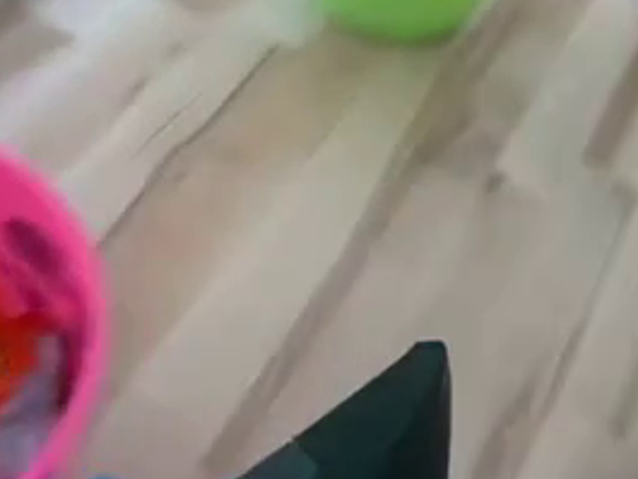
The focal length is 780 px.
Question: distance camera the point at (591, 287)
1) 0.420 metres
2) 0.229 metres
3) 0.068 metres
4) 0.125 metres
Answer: 1) 0.420 metres

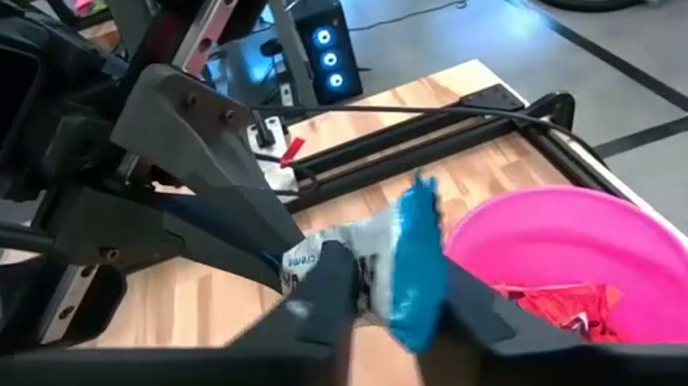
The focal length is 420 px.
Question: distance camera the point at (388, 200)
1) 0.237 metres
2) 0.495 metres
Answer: 2) 0.495 metres

